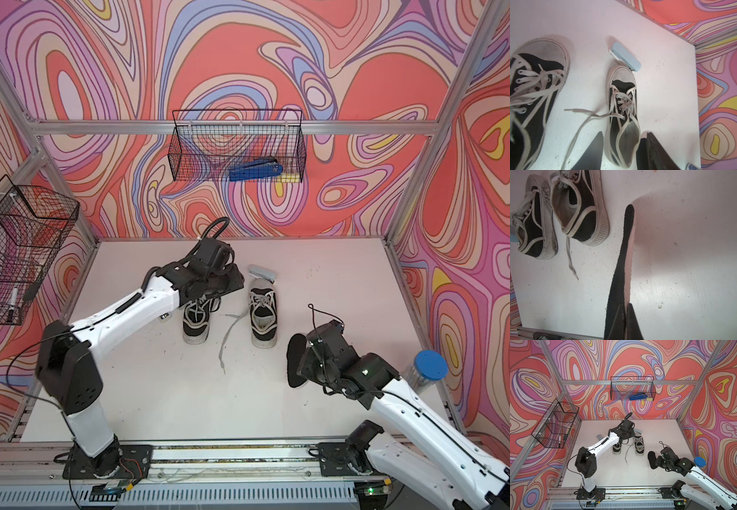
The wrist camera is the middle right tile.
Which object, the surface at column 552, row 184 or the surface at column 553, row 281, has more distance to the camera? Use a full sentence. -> Of the surface at column 552, row 184 and the surface at column 553, row 281, the more remote from the camera is the surface at column 553, row 281.
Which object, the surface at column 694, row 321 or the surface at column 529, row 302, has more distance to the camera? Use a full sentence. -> Of the surface at column 694, row 321 and the surface at column 529, row 302, the more remote from the camera is the surface at column 529, row 302.
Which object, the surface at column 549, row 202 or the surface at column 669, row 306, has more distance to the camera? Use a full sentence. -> Of the surface at column 549, row 202 and the surface at column 669, row 306, the more remote from the camera is the surface at column 549, row 202.
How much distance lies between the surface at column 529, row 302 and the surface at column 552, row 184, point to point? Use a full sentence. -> Taking depth into account, the surface at column 529, row 302 and the surface at column 552, row 184 are 513 mm apart.
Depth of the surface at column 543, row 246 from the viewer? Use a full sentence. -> The scene depth at the surface at column 543, row 246 is 300 mm.
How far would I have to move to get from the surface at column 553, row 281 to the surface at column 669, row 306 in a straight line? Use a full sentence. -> The estimated distance from the surface at column 669, row 306 to the surface at column 553, row 281 is 387 mm.
